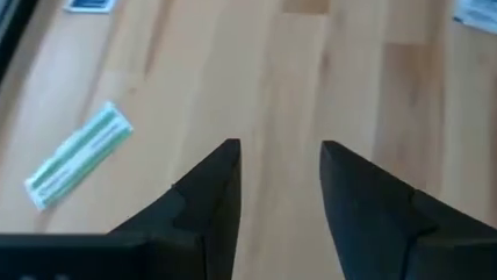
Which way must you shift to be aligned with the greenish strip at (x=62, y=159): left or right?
left

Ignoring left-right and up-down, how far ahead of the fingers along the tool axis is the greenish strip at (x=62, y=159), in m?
0.165 metres

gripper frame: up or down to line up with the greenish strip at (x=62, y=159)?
down

